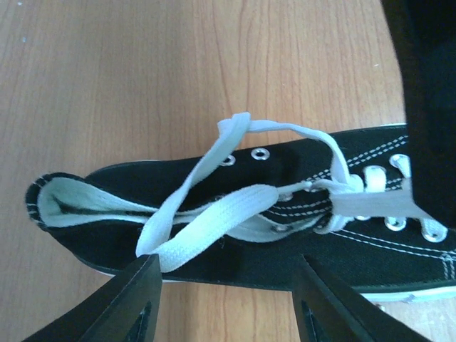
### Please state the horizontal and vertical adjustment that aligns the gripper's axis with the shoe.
1 mm to the right, then 16 mm up

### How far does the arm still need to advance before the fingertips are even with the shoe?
10 mm

